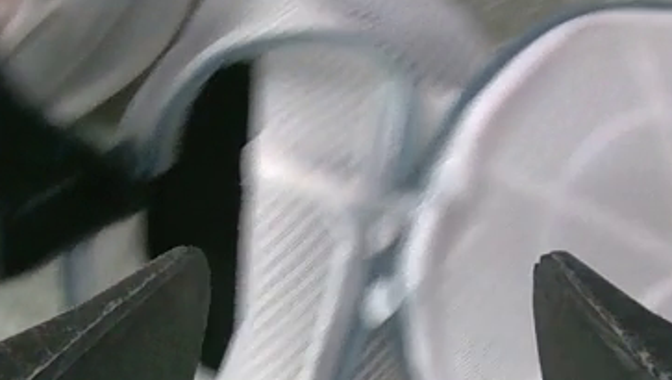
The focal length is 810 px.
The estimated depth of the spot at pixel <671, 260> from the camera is 212mm.
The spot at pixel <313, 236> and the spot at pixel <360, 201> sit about 16mm from each other.
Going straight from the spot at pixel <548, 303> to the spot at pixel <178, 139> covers 193mm.
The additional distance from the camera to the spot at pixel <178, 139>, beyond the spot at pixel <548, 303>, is 166mm.
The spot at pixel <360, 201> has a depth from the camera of 217mm.
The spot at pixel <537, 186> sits 211mm from the camera.
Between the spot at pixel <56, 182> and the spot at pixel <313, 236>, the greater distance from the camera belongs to the spot at pixel <56, 182>.
